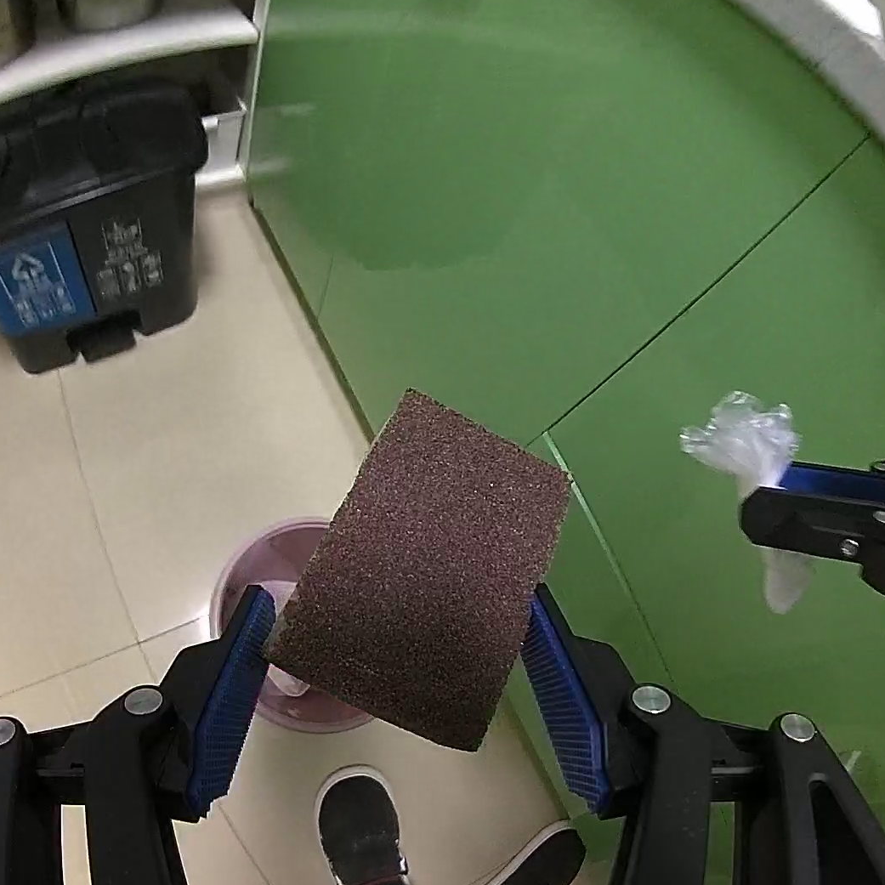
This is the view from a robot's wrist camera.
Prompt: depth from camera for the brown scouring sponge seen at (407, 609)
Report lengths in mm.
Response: 99 mm

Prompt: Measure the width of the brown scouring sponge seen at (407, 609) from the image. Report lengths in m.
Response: 0.045 m

